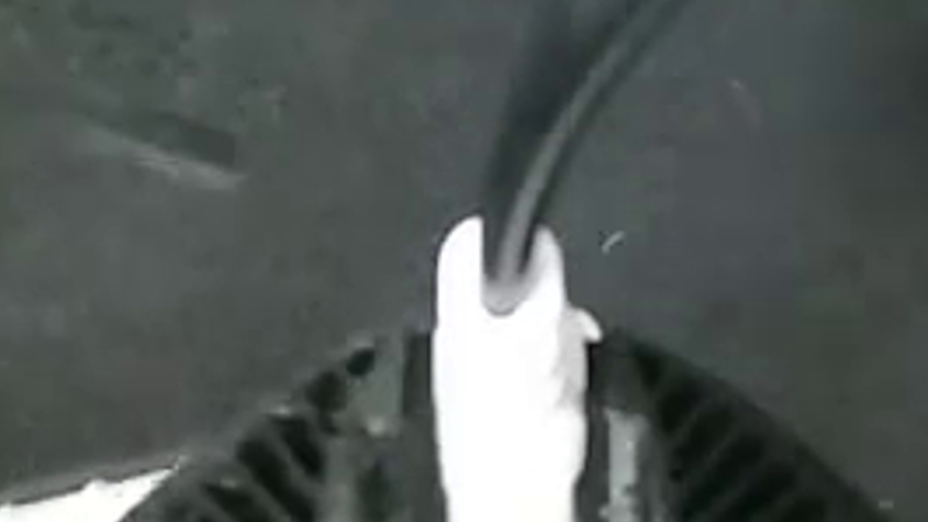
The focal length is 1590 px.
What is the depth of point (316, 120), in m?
0.188
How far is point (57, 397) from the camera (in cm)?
21.7
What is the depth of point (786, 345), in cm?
20.0
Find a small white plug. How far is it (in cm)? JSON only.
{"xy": [506, 366], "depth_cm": 12.4}
